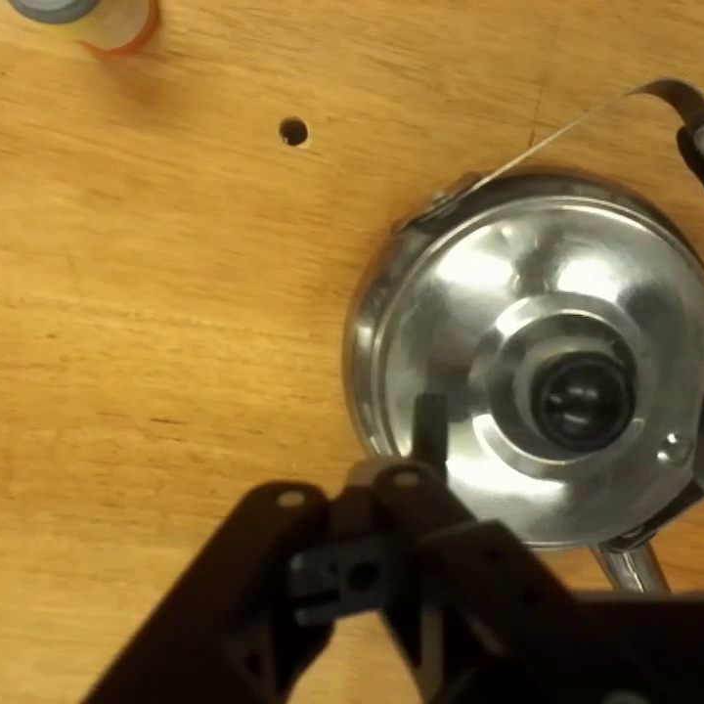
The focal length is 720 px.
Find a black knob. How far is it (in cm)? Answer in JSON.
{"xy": [585, 389], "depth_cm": 17.6}
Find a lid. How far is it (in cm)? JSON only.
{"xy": [537, 314], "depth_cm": 18.2}
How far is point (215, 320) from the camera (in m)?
0.248
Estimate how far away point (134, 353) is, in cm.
24.8
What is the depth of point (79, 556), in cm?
26.1
